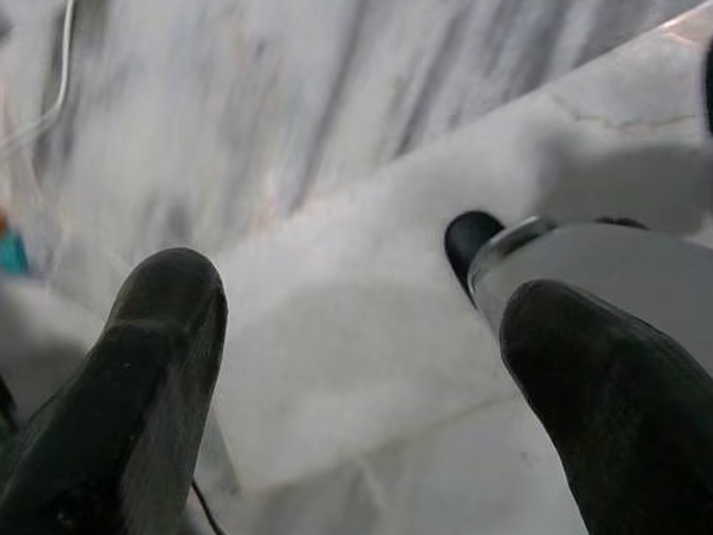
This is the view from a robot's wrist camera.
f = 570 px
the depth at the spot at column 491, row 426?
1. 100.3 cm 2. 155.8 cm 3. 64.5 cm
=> 3
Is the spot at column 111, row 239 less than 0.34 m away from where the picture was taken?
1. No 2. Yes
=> 1
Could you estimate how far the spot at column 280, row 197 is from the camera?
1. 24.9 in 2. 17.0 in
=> 1
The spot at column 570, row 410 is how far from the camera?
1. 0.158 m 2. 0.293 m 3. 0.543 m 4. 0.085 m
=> 4
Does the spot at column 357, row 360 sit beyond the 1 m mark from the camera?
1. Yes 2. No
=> 2
